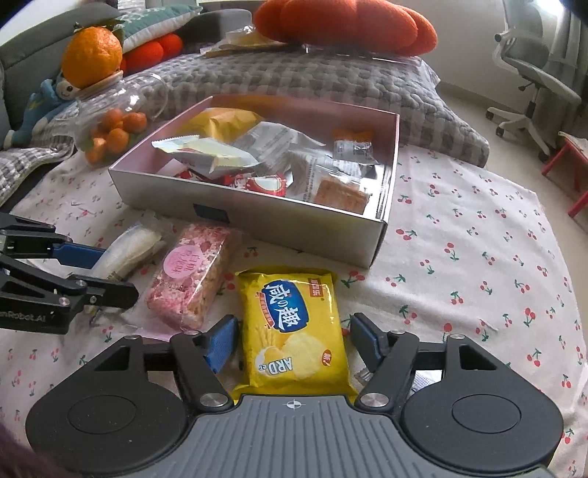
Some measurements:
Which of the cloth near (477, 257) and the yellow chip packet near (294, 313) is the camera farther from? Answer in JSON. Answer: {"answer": "cloth"}
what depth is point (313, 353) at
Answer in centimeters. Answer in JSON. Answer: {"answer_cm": 11.6}
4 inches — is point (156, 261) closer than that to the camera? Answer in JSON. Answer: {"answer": false}
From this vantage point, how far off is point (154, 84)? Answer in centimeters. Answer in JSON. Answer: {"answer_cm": 37.5}
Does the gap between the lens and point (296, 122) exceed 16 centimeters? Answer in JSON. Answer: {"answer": true}
